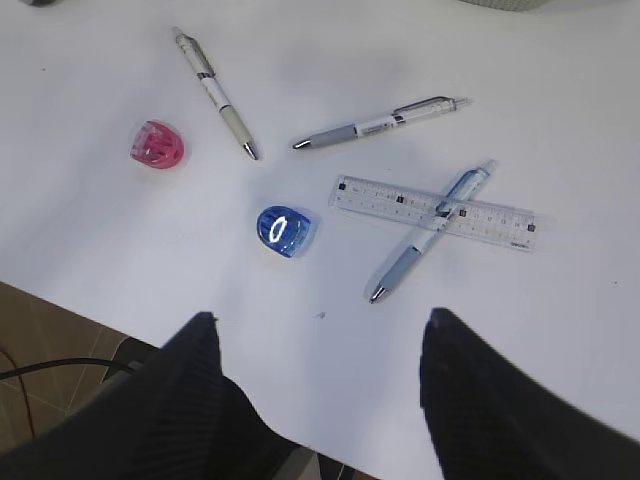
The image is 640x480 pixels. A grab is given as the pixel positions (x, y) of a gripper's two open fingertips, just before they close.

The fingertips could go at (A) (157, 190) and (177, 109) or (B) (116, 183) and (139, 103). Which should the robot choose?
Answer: A

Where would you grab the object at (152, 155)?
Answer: [[141, 177], [180, 122]]

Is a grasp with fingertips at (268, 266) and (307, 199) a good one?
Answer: Yes

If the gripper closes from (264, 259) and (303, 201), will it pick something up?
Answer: Yes

